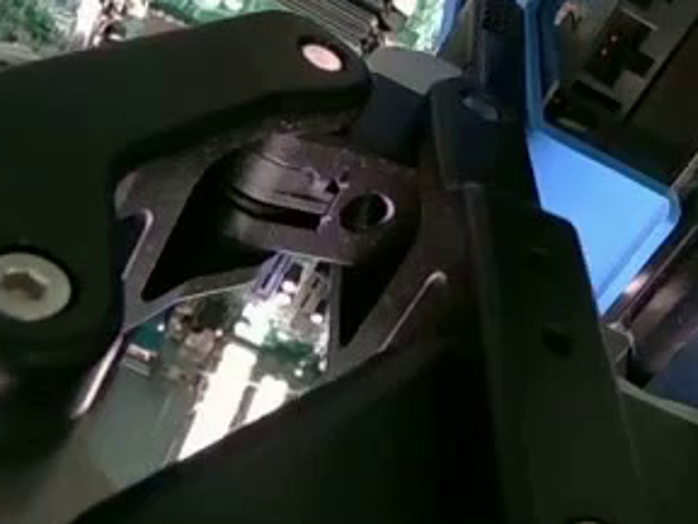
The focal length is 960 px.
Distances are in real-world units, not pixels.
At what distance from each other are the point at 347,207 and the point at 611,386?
42 millimetres

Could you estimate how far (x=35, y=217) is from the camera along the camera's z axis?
0.076 metres

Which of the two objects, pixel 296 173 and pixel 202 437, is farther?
pixel 202 437

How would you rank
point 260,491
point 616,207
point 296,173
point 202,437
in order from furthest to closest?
point 202,437 → point 616,207 → point 296,173 → point 260,491

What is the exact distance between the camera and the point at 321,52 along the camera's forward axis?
11.1 centimetres

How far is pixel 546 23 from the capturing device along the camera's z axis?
14.7 cm

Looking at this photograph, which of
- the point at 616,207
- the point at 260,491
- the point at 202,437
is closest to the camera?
the point at 260,491

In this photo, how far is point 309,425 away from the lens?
7.6cm

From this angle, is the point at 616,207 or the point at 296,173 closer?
the point at 296,173

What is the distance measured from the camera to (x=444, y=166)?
0.104 m

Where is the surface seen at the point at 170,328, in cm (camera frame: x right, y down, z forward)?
(-8.2, 3.0, 47.9)

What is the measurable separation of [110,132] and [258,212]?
0.084 feet

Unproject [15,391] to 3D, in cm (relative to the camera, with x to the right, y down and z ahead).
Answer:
(-2.2, 0.8, 6.9)

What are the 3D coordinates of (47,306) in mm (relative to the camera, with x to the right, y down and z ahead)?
(-20, 3, 71)

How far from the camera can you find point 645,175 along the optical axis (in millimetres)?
134

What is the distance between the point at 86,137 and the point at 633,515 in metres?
0.054

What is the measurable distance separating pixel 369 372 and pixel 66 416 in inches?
0.94

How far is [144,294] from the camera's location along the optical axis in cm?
10.3

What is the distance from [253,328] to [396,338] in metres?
0.396

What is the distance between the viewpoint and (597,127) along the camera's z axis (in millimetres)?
136

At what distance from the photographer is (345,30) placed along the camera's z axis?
15.12 inches

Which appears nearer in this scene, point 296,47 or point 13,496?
point 13,496
